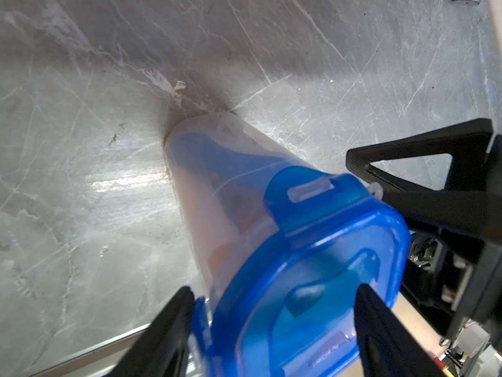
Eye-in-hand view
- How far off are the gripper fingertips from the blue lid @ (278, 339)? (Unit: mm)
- 11 mm
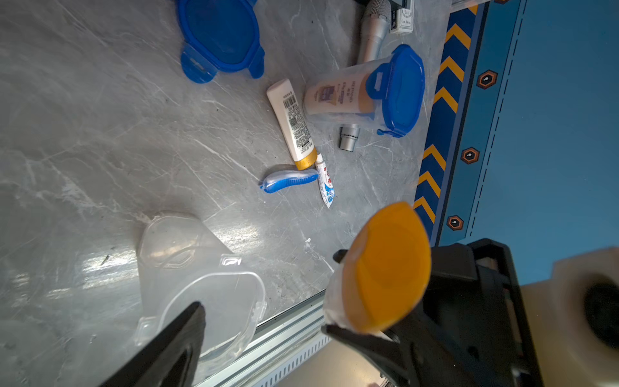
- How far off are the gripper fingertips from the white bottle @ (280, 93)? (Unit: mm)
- 247 mm
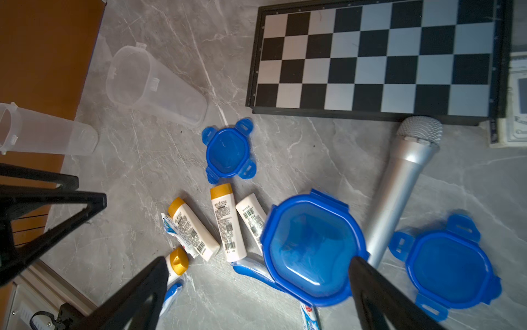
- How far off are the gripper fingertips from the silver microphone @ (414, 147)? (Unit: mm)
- 240 mm
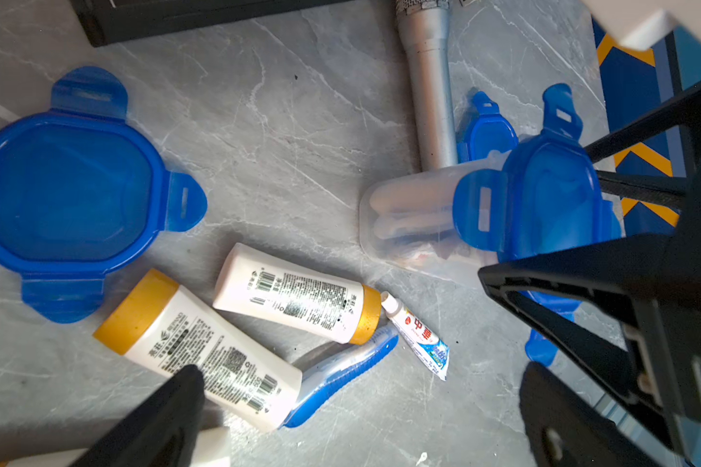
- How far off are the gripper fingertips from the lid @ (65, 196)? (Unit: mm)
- 184 mm
